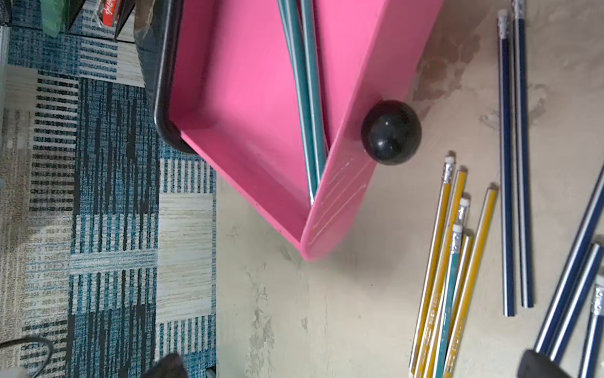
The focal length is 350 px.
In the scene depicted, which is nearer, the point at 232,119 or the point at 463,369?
the point at 463,369

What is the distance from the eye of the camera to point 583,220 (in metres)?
0.173

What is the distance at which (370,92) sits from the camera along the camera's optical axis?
0.167 meters

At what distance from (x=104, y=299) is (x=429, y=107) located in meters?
0.730

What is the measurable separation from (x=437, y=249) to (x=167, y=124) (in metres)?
0.227

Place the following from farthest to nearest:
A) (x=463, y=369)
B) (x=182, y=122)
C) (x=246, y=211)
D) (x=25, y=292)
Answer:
(x=25, y=292), (x=246, y=211), (x=182, y=122), (x=463, y=369)

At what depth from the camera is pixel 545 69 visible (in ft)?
0.636

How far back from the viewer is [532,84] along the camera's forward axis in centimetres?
20.0

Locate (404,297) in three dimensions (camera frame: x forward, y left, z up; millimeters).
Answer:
(298, -92, -89)

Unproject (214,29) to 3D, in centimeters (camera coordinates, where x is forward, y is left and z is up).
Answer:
(29.1, 6.8, 12.1)

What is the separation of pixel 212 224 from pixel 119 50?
0.398 m

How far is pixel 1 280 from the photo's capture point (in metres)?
0.686

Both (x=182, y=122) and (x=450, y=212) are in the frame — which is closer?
(x=450, y=212)

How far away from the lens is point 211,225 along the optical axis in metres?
0.854

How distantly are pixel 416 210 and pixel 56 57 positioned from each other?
2.527 ft

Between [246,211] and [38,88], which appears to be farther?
[38,88]

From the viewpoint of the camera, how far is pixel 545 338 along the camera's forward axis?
0.625ft

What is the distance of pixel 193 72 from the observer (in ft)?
0.966

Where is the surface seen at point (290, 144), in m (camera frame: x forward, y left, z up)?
(0.250, 0.006, 0.030)

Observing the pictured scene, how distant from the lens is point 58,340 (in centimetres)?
71.5

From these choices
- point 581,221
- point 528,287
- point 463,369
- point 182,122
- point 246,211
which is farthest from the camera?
point 246,211

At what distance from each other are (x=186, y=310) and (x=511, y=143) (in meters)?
0.770

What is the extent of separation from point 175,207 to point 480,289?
2.340 feet
